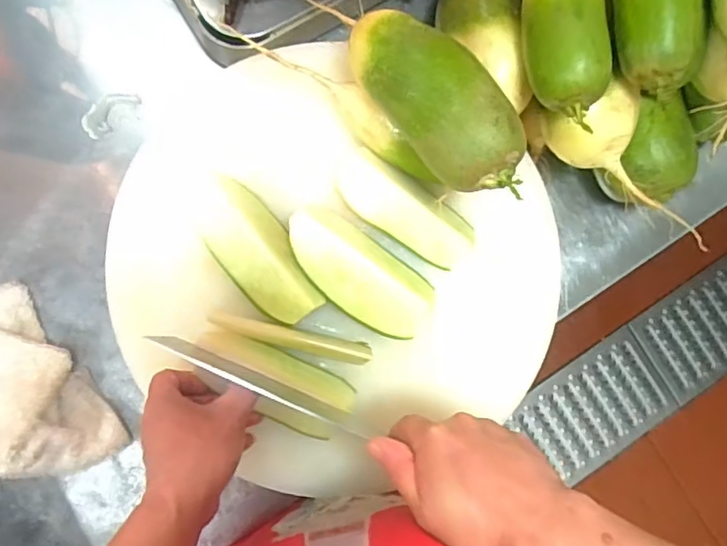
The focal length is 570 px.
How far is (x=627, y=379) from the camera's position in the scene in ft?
4.717

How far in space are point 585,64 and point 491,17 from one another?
0.334ft

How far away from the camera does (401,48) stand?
0.424m

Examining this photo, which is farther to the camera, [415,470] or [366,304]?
[366,304]

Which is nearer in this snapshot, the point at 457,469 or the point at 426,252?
the point at 457,469

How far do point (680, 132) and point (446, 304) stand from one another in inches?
10.82

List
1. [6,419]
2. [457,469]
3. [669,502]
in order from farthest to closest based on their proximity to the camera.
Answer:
1. [669,502]
2. [6,419]
3. [457,469]

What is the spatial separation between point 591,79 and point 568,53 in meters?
0.026

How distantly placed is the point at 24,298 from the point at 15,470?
0.156m

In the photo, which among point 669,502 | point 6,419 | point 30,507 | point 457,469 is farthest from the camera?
point 669,502

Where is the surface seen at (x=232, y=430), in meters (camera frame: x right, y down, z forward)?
(-0.095, 0.115, 0.417)

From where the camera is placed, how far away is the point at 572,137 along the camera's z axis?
0.509 metres

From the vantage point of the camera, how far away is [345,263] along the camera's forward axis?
49.2 cm

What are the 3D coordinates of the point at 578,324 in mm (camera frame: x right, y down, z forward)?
(540, 129, 1431)

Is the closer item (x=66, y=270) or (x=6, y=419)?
(x=6, y=419)

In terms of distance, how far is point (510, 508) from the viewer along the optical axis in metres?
0.342

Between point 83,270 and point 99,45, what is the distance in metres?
0.230

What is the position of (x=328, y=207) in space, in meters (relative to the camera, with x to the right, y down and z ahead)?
(-0.033, -0.061, 0.536)

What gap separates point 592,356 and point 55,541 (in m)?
1.248

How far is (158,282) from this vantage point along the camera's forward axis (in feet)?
1.708

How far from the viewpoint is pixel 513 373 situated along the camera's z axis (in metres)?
0.548

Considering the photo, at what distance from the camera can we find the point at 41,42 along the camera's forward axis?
568mm

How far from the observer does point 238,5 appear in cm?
53.7
